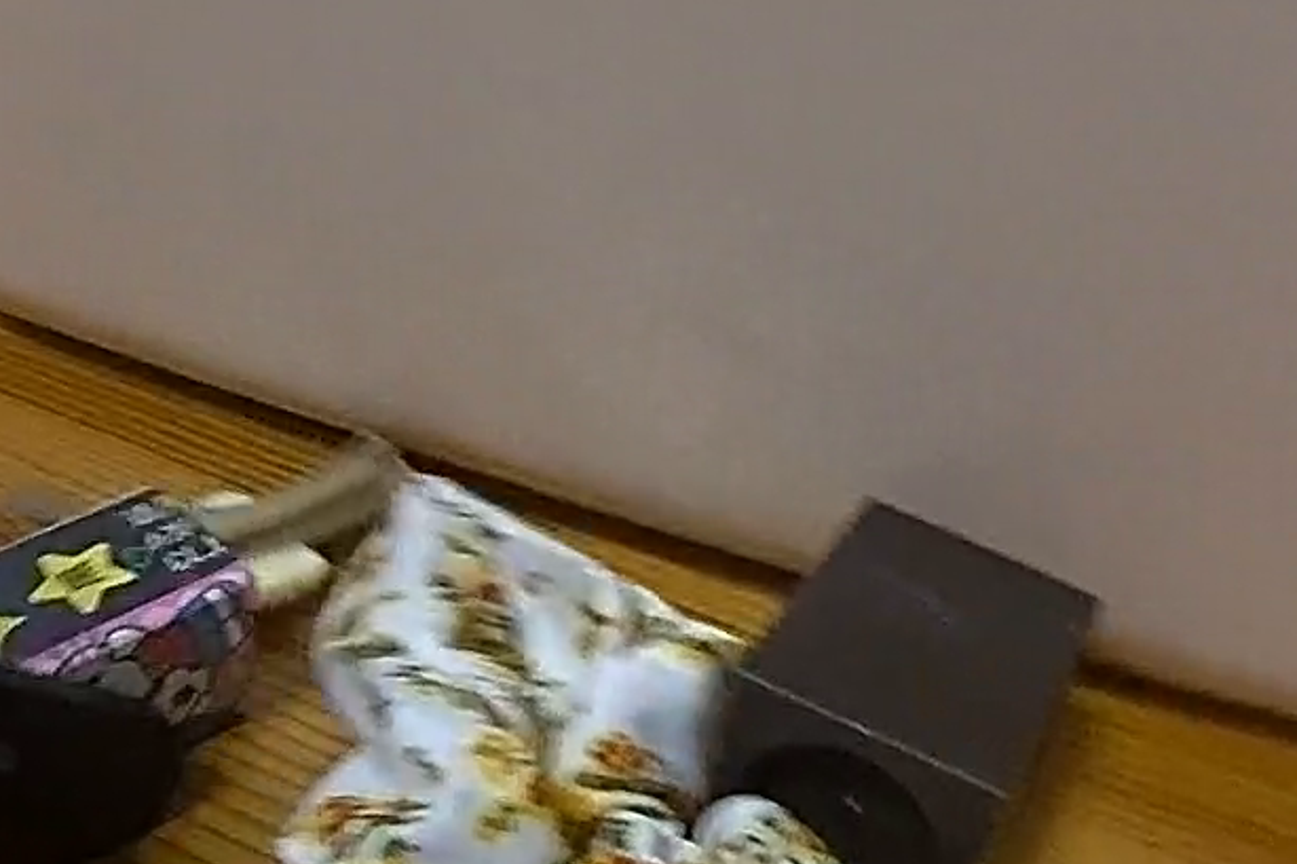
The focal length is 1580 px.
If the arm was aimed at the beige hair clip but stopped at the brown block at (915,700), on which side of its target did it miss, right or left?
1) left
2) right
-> 2) right
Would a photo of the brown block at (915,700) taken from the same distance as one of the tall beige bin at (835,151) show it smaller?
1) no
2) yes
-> 2) yes
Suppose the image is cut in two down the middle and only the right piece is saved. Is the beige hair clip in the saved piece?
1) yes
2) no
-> 2) no
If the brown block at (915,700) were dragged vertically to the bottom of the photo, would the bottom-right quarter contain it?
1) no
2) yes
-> 2) yes
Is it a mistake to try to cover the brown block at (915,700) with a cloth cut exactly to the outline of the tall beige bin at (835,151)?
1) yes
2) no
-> 2) no
